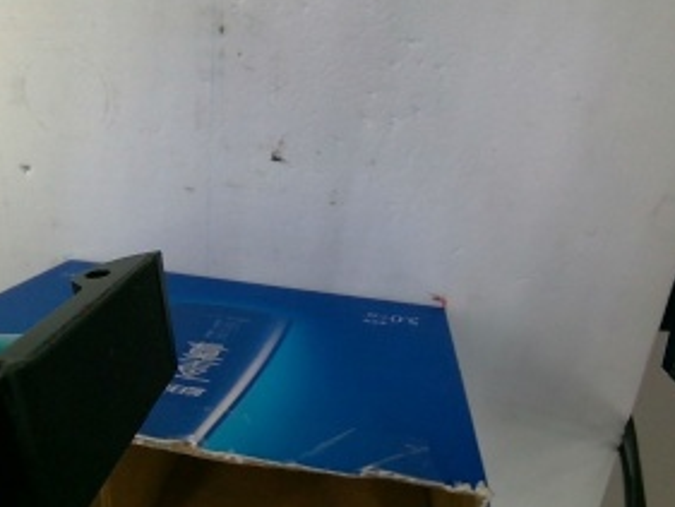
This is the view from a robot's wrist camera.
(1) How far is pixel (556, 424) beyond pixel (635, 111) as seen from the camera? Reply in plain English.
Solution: 0.066 metres farther.
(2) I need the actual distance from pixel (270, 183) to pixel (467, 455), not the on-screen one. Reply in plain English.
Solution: It comes to 0.196 metres.
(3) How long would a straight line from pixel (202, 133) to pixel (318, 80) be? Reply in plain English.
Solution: My estimate is 0.075 metres.
